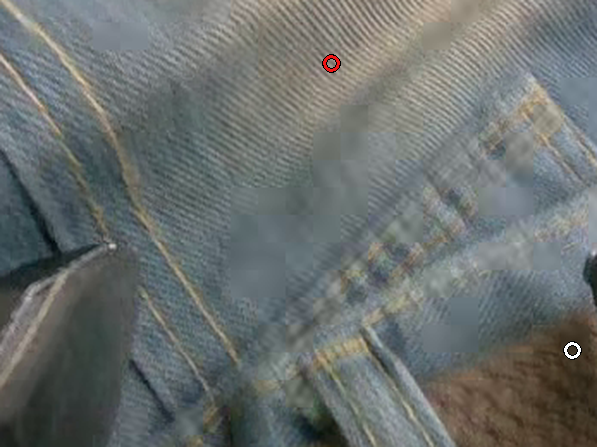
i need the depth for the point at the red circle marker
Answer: about 12.6 centimetres
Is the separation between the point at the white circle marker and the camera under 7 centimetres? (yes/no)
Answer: no
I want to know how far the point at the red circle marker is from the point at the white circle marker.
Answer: about 6.5 centimetres
